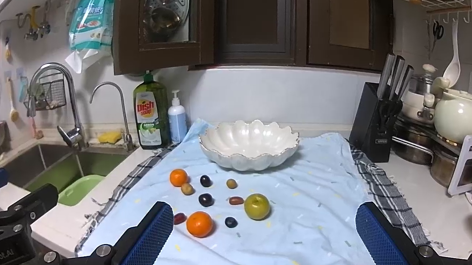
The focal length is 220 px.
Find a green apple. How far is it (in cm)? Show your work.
Position in the image: (256, 206)
Endpoints: (244, 206), (270, 206)
Apparent size = 270 - 244 = 26 px
Real size: about 4.7 cm
Distance = focal length * real size / apparent size = 220 * 4.7 / 26 = 39.8 cm
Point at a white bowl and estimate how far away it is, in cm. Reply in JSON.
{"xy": [240, 146], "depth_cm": 71.0}
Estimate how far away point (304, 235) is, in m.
0.356
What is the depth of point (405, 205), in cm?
41.2
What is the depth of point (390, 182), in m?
0.511
